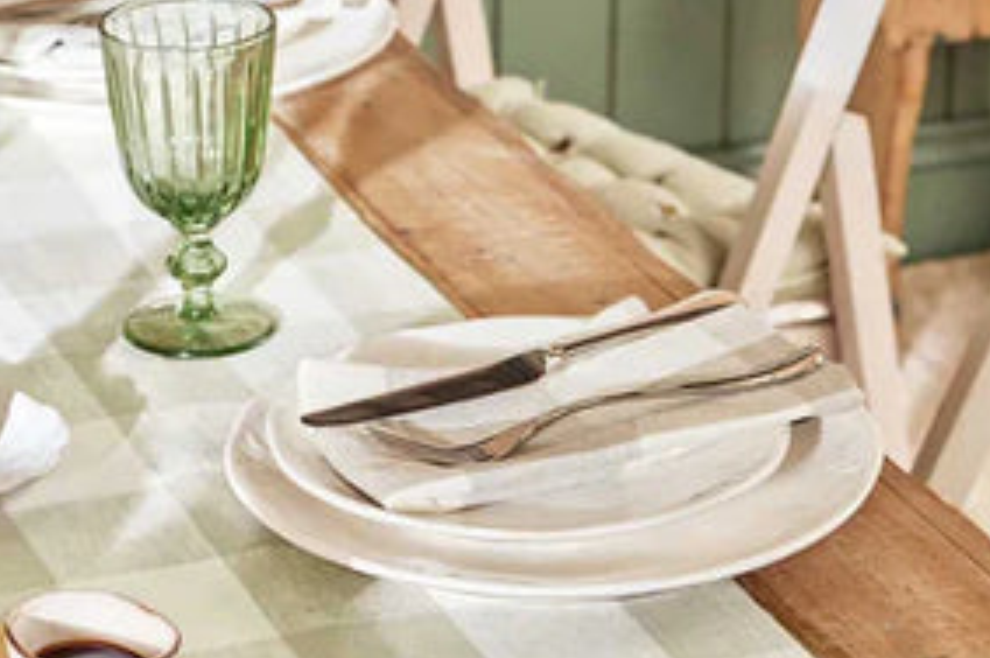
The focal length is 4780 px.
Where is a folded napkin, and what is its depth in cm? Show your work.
Pixel: (564, 439)
Edges: (313, 439), (844, 376)
Apparent size = sqrt((844 - 313)**2 + (439 - 376)**2) = 535 px
True size ~ 22.9 cm
Distance = focal length * true size / apparent size = 4780 * 22.9 / 535 = 204.6 cm
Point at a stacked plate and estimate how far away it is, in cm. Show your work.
Pixel: (575, 523)
Edges: (232, 488), (855, 502)
Apparent size = sqrt((855 - 232)**2 + (502 - 488)**2) = 623 px
True size ~ 25.8 cm
Distance = focal length * true size / apparent size = 4780 * 25.8 / 623 = 198.0 cm
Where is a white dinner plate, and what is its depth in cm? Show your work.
Pixel: (575, 561)
Edges: (267, 526), (862, 498)
Apparent size = sqrt((862 - 267)**2 + (526 - 498)**2) = 596 px
True size ~ 24.5 cm
Distance = focal length * true size / apparent size = 4780 * 24.5 / 596 = 196.5 cm
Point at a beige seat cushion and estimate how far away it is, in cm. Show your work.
Pixel: (655, 187)
Edges: (477, 85), (823, 288)
Apparent size = sqrt((823 - 477)**2 + (288 - 85)**2) = 401 px
True size ~ 25.5 cm
Distance = focal length * true size / apparent size = 4780 * 25.5 / 401 = 304.0 cm
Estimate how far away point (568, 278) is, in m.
2.28
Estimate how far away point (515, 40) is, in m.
3.99
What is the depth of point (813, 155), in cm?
272.1
